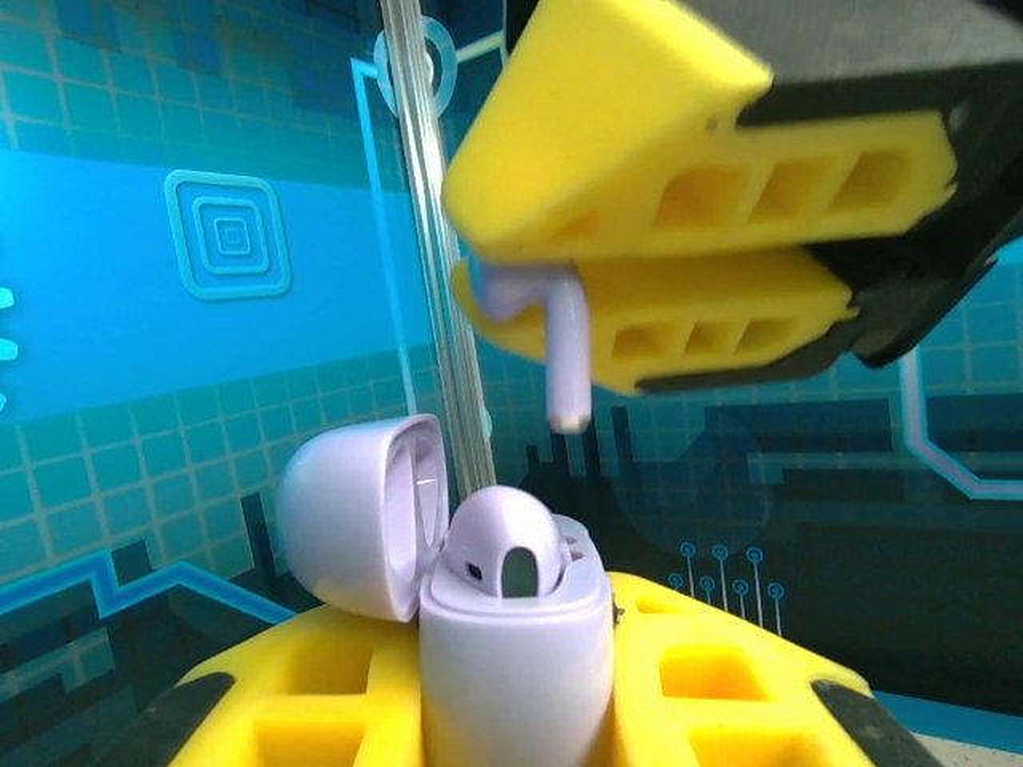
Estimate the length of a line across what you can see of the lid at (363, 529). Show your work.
True size ≈ 2.0 cm
Opposite edges: (358, 425), (368, 615)
Size in pixels = √((368 - 358)² + (615 - 425)²) = 190 px
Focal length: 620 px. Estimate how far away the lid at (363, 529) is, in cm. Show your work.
Distance from the camera = focal length × true size / size in pixels = 620 × 2.0 / 190 = 6.5 cm
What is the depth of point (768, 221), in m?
0.08
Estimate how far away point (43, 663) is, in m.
0.43
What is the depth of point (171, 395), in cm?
52.1
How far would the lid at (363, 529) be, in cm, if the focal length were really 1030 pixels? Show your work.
Distance from the camera = focal length × true size / size in pixels = 1030 × 2.0 / 190 = 10.8 cm
